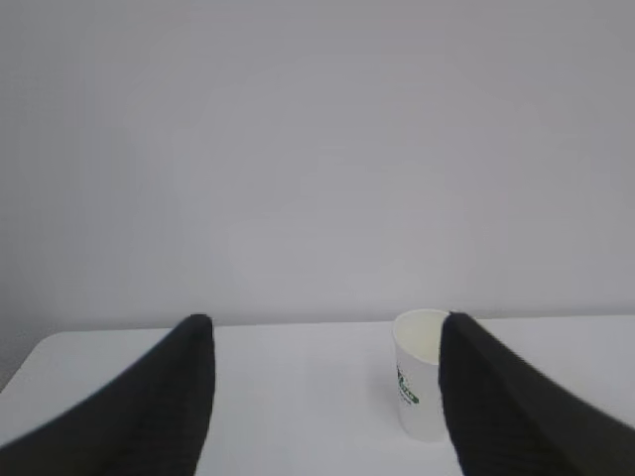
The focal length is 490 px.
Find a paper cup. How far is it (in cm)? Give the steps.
Position in the image: (419, 371)
Opposite edges: (418, 439), (420, 309)
Apparent size = sqrt((420 - 418)^2 + (439 - 309)^2) = 130 px
Actual size: about 13.4 cm
Distance from the camera = focal length * actual size / apparent size = 490 * 13.4 / 130 = 50.5 cm
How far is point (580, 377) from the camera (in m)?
0.59
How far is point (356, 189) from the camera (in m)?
0.63
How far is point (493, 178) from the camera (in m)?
0.63
